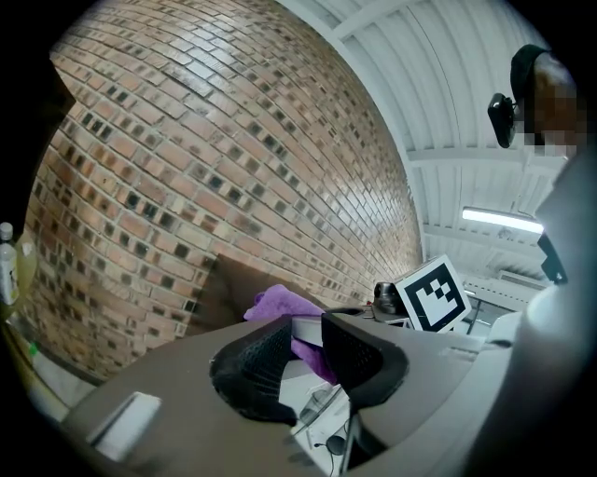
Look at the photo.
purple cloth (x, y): column 280, row 302
